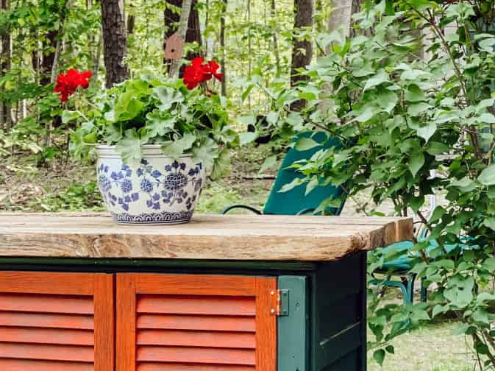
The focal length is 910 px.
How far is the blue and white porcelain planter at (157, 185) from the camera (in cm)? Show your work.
Endpoints: (97, 184), (203, 184)
Actual span ≈ 27.2 cm
Span in pixels = 203 − 97 = 106 px
Depth = focal length × actual span ÷ span in pixels = 910 × 27.2 ÷ 106 = 233.5 cm
